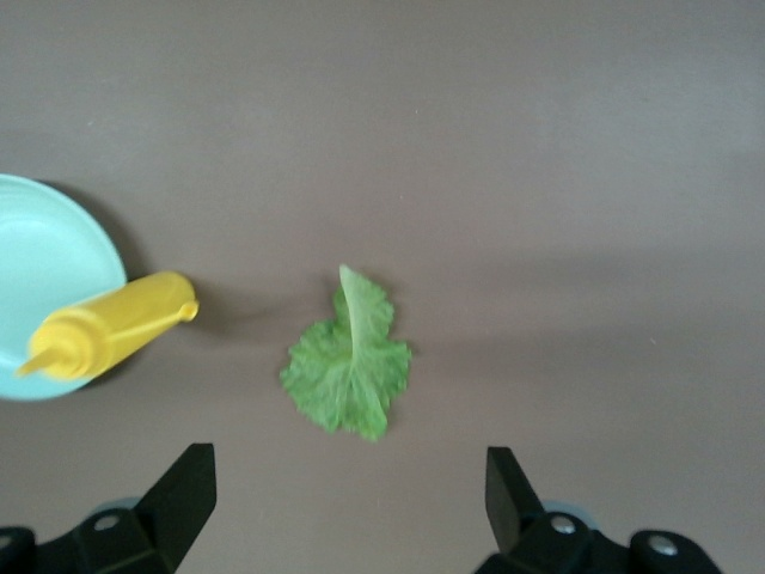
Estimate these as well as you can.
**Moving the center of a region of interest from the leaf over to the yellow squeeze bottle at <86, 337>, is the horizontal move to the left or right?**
Left.

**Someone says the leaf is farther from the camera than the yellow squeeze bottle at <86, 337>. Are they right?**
Yes.

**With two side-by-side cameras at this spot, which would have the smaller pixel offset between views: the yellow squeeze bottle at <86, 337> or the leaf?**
The leaf.

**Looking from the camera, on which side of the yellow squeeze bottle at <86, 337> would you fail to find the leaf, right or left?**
Left.

